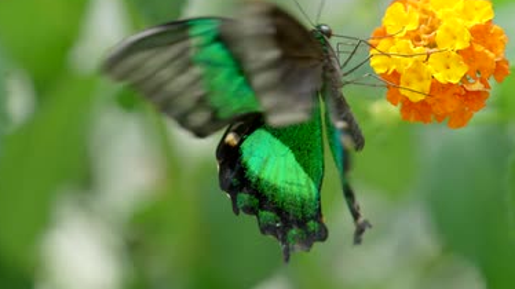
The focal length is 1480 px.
The black and green butterfly at pixel <255, 110> — depth, in cm? Return JSON.
=> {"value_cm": 33.6}
